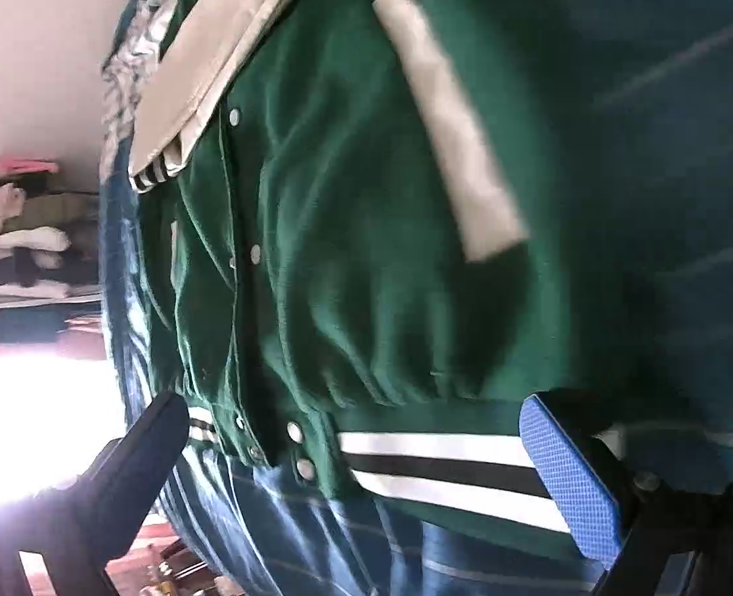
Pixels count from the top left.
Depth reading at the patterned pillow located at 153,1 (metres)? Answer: 0.570
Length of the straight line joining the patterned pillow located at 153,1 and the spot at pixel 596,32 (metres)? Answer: 0.868
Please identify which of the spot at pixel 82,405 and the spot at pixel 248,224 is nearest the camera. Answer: spot at pixel 248,224
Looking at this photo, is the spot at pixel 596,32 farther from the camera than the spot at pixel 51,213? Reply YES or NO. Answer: NO
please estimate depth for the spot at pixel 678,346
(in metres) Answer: 0.095
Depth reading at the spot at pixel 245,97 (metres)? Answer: 0.270
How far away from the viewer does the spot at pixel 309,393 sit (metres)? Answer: 0.204
